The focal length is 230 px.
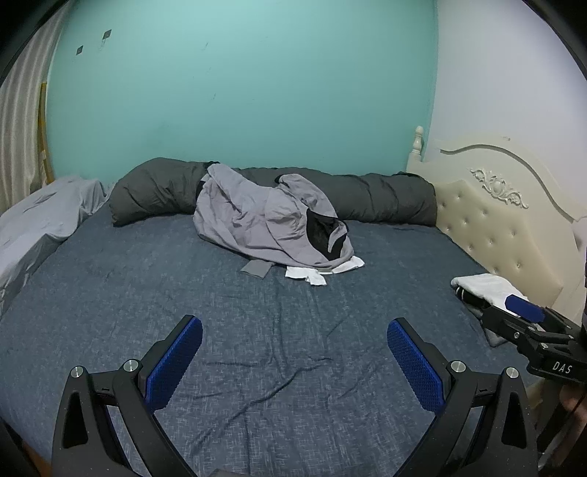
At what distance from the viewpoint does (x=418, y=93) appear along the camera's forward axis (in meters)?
1.06

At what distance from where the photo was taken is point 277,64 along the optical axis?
0.93 m

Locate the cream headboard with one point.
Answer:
(495,220)

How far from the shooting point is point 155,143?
3.412 ft

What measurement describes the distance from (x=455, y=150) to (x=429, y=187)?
27.4 cm

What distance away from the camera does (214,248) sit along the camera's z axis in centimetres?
77.5

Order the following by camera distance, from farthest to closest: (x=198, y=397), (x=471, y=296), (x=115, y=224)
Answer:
(x=115, y=224), (x=471, y=296), (x=198, y=397)

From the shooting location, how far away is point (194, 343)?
0.10 metres

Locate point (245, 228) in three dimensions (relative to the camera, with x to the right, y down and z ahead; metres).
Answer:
(-0.176, -0.073, 0.791)

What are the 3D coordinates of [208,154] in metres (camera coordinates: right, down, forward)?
(-0.492, -0.542, 1.147)

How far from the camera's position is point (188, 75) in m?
0.87

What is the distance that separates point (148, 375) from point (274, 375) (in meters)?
0.42

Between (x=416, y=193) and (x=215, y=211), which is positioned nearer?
(x=215, y=211)

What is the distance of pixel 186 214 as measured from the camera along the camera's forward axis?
37.28 inches

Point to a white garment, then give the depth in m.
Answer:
(317, 274), 0.715 m

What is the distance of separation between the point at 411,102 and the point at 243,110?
106.3cm

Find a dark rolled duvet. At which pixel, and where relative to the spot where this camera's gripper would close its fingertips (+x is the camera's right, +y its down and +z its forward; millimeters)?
[154,191], offset (-618, -291, 707)

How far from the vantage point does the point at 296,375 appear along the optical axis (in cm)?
42.9

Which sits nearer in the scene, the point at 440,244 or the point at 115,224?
the point at 115,224

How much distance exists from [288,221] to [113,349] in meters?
0.69
